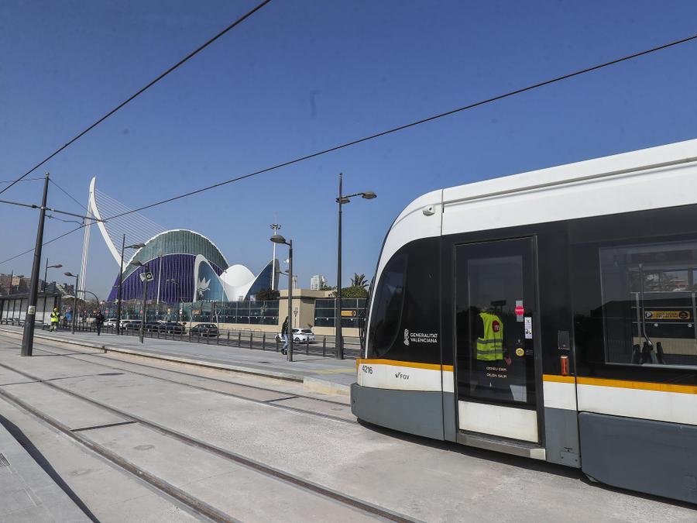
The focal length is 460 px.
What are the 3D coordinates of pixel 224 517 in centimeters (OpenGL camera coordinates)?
(-107, -219, -395)

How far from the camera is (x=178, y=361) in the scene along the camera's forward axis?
1655 centimetres

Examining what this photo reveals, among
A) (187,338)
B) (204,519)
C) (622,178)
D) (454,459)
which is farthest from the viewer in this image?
(187,338)

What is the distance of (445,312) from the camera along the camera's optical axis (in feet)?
19.0

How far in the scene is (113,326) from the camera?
42533 millimetres

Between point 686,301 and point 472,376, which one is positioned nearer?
point 686,301

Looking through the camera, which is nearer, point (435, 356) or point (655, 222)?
point (655, 222)

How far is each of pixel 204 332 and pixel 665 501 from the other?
3177 centimetres

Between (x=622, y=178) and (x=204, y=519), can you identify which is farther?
(x=622, y=178)

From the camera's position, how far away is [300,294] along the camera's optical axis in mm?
51014

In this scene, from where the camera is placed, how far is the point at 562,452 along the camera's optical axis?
16.0 feet

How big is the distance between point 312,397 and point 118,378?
6006mm

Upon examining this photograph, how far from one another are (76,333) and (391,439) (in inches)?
1472

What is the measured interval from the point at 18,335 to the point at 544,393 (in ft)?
123

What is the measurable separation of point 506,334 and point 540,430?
1.06 meters

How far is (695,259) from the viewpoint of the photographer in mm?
4470

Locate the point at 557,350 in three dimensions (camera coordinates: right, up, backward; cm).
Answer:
(220, -94, -495)

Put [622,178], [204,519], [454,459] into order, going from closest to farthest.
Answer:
[204,519], [622,178], [454,459]

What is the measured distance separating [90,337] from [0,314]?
1248 inches

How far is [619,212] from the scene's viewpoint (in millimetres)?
4826

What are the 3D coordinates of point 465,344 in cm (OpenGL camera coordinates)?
(140, -100, -563)

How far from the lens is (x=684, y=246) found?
4.53 meters

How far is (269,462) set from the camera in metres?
5.44
